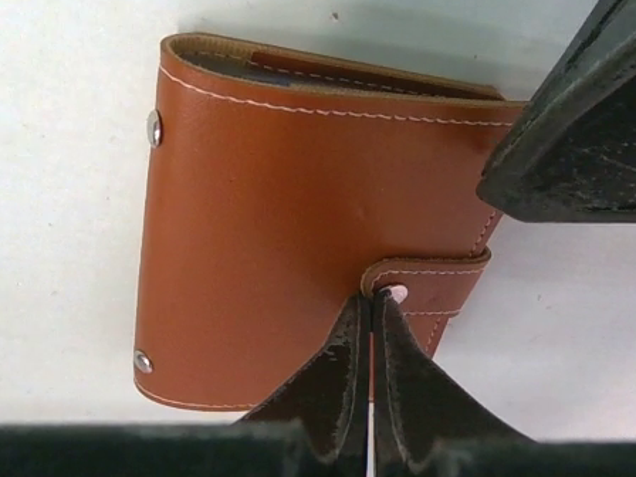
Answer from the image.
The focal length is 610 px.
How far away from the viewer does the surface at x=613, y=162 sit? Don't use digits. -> nine centimetres
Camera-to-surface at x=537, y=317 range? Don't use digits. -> twenty centimetres
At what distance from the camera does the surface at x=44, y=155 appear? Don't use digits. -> twelve centimetres
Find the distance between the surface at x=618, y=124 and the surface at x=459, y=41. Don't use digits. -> four centimetres
